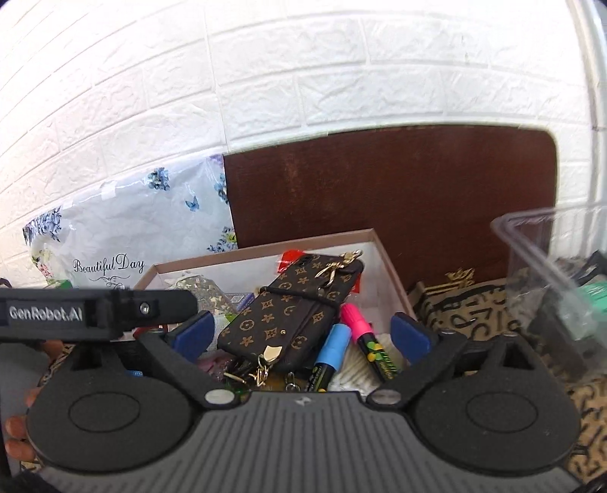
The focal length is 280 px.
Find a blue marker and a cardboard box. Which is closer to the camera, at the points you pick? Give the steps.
Blue marker: pixel (329, 358), depth ≈ 19.3 cm
Cardboard box: pixel (245, 269), depth ≈ 34.9 cm
Compare the depths: 19.3 < 34.9
Closer: blue marker
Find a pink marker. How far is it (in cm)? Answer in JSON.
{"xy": [363, 336], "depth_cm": 21.1}
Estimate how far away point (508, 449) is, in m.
0.03
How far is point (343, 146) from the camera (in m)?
0.31
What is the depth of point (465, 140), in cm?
29.4
